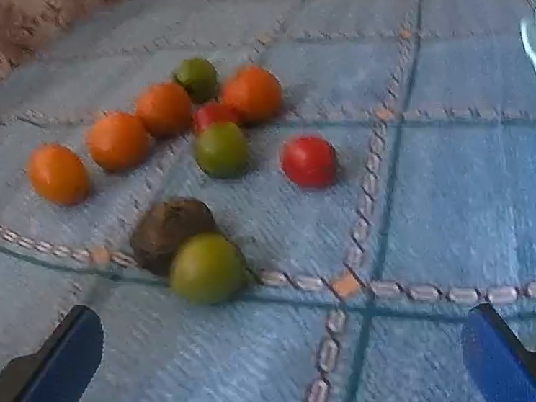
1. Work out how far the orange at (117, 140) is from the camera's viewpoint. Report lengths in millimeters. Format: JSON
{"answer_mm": 265}
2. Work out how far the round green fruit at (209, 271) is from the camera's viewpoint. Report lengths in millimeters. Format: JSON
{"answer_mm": 173}
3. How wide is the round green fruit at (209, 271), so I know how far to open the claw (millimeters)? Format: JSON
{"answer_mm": 31}
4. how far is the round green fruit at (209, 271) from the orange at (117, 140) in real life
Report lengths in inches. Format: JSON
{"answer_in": 5}
